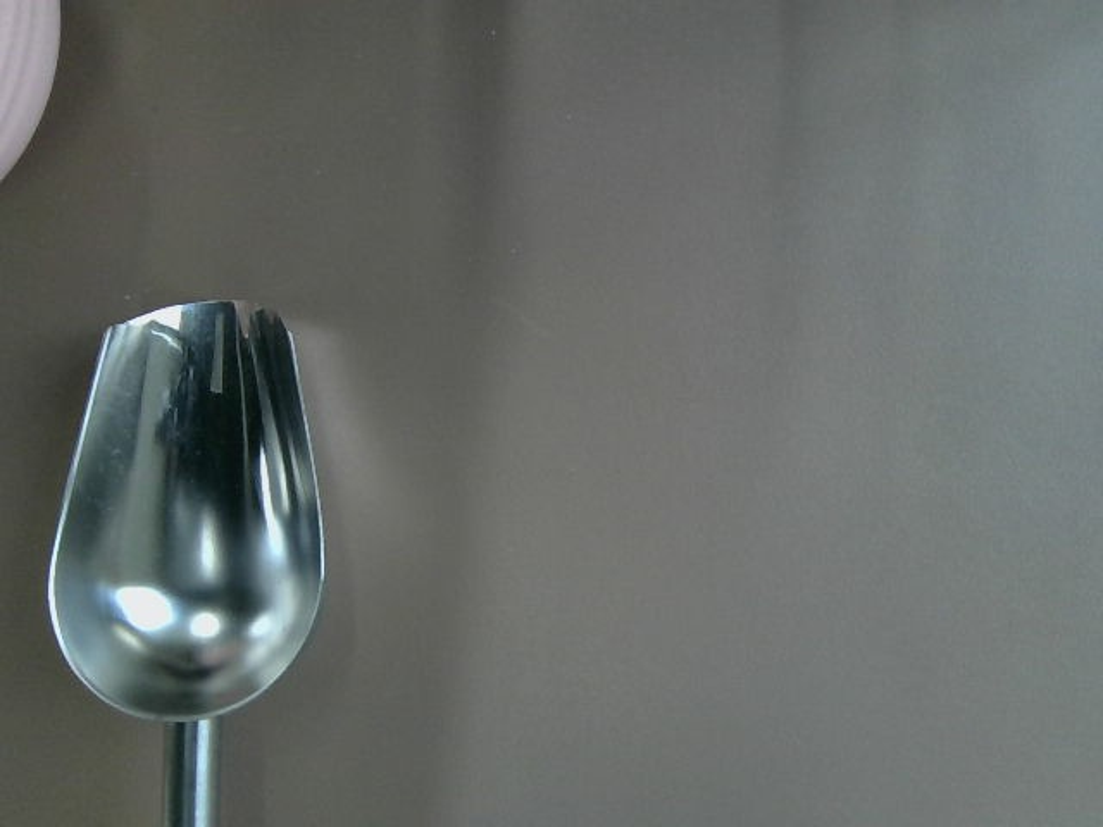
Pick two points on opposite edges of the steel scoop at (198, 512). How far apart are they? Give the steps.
Physical span ≈ 14.7 cm
Opposite edges: (160, 719), (237, 303)
Apparent span = √((237 - 160)² + (719 - 303)²) = 423 px
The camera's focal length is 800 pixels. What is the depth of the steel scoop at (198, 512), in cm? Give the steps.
Distance = focal length × physical span / apparent span = 800 × 14.7 / 423 = 27.8 cm
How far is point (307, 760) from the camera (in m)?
0.31
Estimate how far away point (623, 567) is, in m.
0.30
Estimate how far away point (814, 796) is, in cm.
30.4
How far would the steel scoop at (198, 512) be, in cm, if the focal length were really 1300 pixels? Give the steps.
Distance = focal length × physical span / apparent span = 1300 × 14.7 / 423 = 45.2 cm
